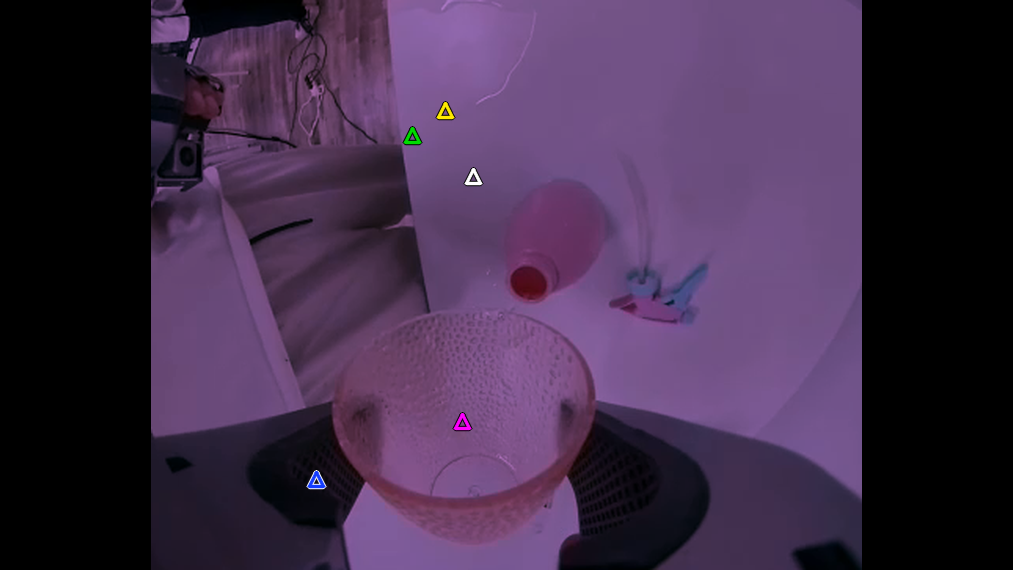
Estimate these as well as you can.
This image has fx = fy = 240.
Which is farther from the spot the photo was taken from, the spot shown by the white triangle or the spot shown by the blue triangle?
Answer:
spot shown by the white triangle
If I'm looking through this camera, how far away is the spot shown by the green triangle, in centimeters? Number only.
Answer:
25.6
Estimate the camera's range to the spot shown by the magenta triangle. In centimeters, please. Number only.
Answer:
10.4
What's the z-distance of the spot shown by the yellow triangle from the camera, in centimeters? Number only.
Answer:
23.0
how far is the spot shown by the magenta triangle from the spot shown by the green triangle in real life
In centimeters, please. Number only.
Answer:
31.1
